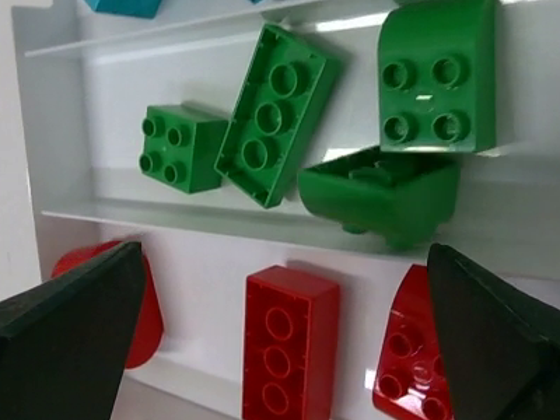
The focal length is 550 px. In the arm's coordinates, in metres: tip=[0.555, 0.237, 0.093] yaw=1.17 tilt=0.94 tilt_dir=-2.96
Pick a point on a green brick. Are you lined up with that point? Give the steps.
Green brick: pixel (437, 44)
Where the gripper would land, going straight down: (375, 227)
Offset right in the picture ≈ 0.025 m
Offset up in the picture ≈ 0.059 m
Picture right, in the arm's axes = (cos(yaw), sin(yaw)) = (cos(1.17), sin(1.17)) = (0.390, 0.921)
Picture up, in the arm's axes = (-sin(yaw), cos(yaw)) = (-0.921, 0.390)
Move = offset right × picture right + offset up × picture up = 0.025 × (0.390, 0.921) + 0.059 × (-0.921, 0.390) = (-0.045, 0.046) m
New position = tip + move = (0.555, 0.237) + (-0.045, 0.046) = (0.510, 0.283) m
Distance to move = √((-0.045)² + 0.046²) = 0.064 m
Lined up (within 0.02 m)? 0.064 ≥ 0.02, so no
